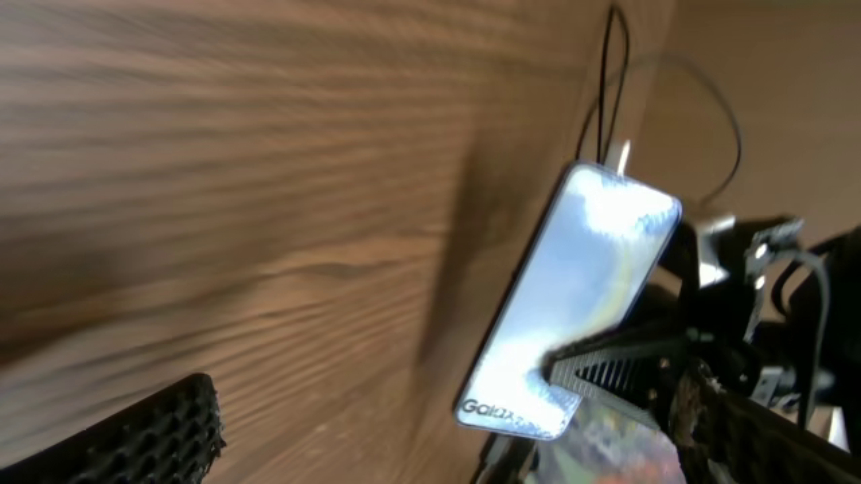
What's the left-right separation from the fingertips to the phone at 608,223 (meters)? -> 0.091 meters to the right.
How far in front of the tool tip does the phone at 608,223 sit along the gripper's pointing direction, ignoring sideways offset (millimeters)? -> 135 millimeters.
